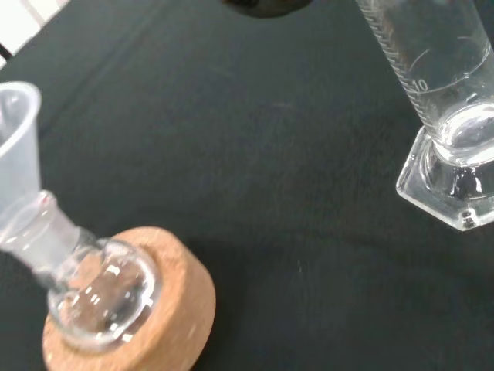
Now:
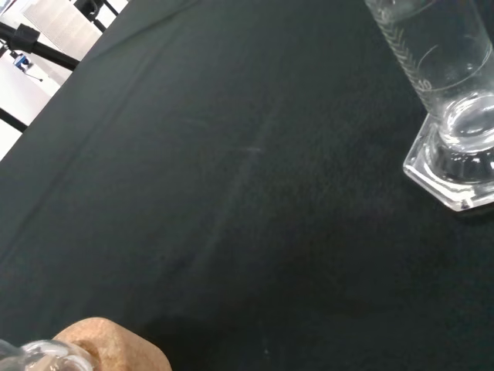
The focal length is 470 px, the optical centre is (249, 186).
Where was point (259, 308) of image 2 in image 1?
[292, 236]
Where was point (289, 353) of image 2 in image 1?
[319, 272]
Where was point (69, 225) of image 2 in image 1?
[89, 148]
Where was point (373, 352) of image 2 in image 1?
[392, 275]
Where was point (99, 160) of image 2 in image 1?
[116, 92]
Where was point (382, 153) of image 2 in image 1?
[406, 126]
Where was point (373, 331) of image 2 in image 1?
[392, 261]
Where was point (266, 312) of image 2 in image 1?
[298, 240]
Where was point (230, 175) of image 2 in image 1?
[261, 125]
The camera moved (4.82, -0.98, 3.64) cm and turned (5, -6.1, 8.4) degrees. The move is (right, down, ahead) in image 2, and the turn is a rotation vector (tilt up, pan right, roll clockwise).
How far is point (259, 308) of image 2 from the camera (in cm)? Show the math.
Match in image 1: (292, 236)
Lens distortion: small
Corrected for the turn = (292, 236) rotated by (-5, 6.1, -8.4) degrees = (354, 268)
Disparity in x = 354 - 259 = 95 px
Pixels from centre = 354 - 249 = 105 px
Depth = (focal length * move right - pixels from centre * move ahead) / disparity = (470 * 4.82 - 105 * 3.64) / 95 = (2265.4 - 382.2) / 95 = 1883.2 / 95 = 19.8 cm
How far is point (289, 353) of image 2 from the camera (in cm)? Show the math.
Match in image 1: (319, 272)
Lens distortion: small
Corrected for the turn = (319, 272) rotated by (-5, 6.1, -8.4) degrees = (388, 302)
Disparity in x = 388 - 289 = 99 px
Pixels from centre = 388 - 249 = 139 px
Depth = (focal length * move right - pixels from centre * move ahead) / disparity = (470 * 4.82 - 139 * 3.64) / 99 = (2265.4 - 505.96) / 99 = 1759.44 / 99 = 17.8 cm
